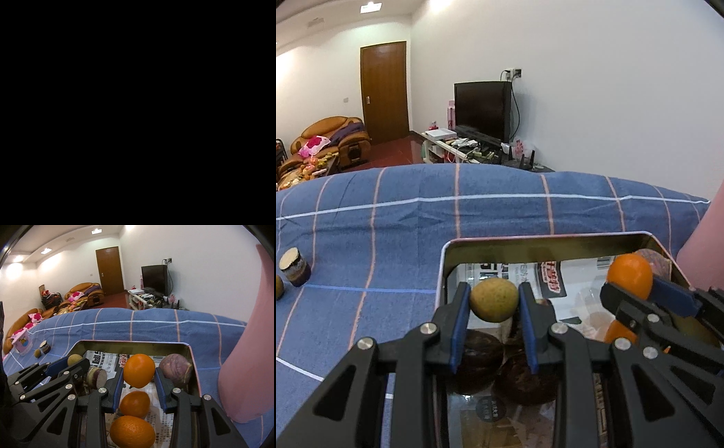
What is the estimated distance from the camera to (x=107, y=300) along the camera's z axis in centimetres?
334.5

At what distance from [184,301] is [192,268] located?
1.484ft

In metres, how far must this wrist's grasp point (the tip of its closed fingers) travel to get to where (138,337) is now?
0.08

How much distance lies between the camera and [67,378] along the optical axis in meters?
0.09

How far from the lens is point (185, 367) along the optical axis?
0.371ft

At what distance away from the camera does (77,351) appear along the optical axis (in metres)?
0.18

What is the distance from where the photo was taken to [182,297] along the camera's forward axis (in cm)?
117.2

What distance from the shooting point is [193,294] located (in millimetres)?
978

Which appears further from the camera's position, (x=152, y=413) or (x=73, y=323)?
(x=73, y=323)

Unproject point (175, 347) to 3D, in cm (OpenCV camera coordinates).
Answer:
(5.8, 0.6, 15.8)

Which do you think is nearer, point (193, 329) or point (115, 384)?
point (115, 384)

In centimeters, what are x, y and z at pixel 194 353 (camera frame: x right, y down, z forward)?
(10.4, 1.8, 17.3)

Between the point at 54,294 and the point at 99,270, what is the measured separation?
6.410ft

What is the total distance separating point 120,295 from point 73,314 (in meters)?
3.94

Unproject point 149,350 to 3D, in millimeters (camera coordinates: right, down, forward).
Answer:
(19, 13, 174)

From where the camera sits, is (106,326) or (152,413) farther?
(106,326)

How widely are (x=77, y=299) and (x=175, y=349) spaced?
340.8cm

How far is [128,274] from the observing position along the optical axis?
3031 millimetres

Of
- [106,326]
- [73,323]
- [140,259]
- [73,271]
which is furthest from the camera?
[73,271]

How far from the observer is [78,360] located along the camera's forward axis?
12.2cm

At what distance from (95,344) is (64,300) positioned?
173.62 inches

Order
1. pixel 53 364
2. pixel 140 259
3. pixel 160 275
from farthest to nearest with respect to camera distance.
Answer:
1. pixel 140 259
2. pixel 160 275
3. pixel 53 364

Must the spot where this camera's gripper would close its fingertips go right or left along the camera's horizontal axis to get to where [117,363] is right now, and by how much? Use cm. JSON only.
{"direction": "left", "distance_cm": 3.7}

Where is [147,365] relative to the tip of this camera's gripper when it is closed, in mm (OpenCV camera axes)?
(8, -13, -24)

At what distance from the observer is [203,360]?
0.545 feet

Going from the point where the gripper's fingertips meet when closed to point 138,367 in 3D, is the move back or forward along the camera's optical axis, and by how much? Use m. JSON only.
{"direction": "back", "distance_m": 0.026}

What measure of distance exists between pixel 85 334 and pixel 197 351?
0.24 m
